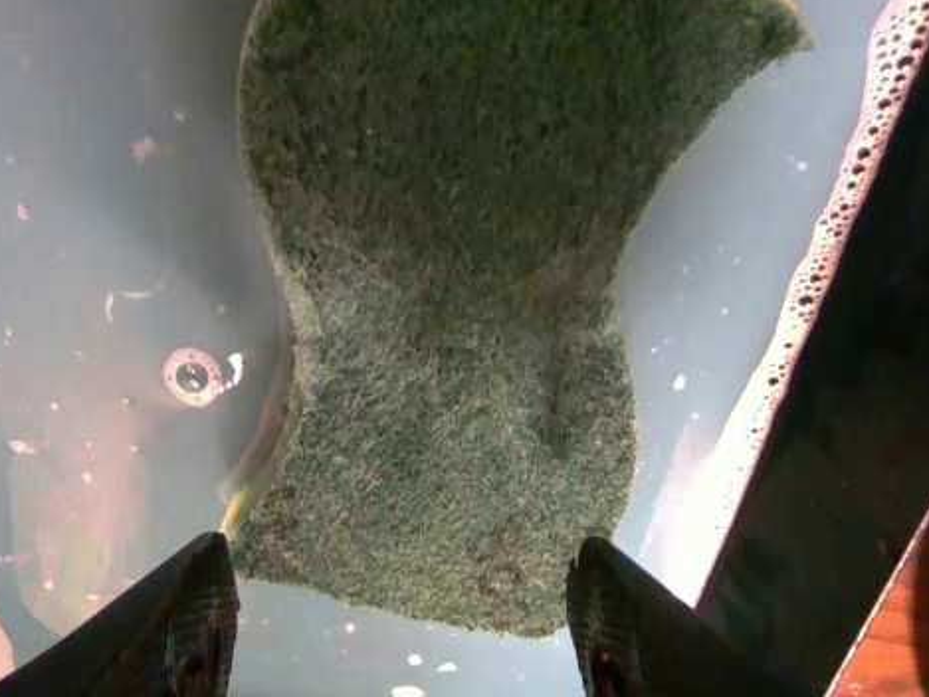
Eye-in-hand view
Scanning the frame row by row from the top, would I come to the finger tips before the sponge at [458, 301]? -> No.
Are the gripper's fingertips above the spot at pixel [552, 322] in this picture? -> No.
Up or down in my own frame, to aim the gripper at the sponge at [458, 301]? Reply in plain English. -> For pointing at the sponge at [458, 301], the required vertical shift in the tool frame is up.
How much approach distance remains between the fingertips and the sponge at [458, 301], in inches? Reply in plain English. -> Measured along the approach axis, the fingertips are short of the sponge at [458, 301] by 1.0 inches.
